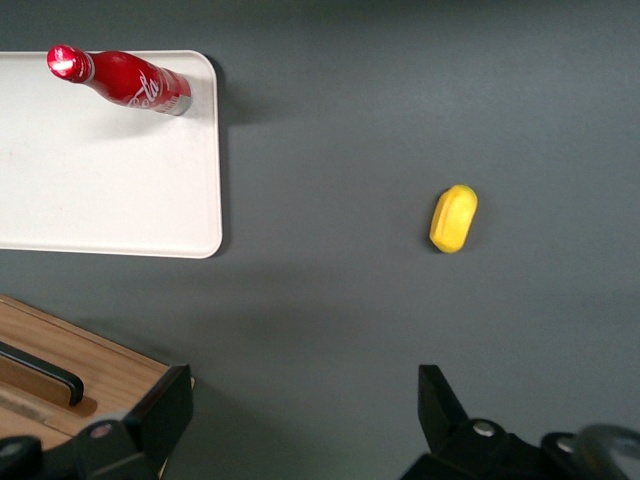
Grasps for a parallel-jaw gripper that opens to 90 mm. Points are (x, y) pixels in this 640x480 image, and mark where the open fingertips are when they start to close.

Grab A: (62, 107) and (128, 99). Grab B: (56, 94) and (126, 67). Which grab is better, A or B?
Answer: B

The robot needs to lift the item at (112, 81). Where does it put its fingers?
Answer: [[93, 101], [103, 43]]

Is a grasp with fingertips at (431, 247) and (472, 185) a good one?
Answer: Yes

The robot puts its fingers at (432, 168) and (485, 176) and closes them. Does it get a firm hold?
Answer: No

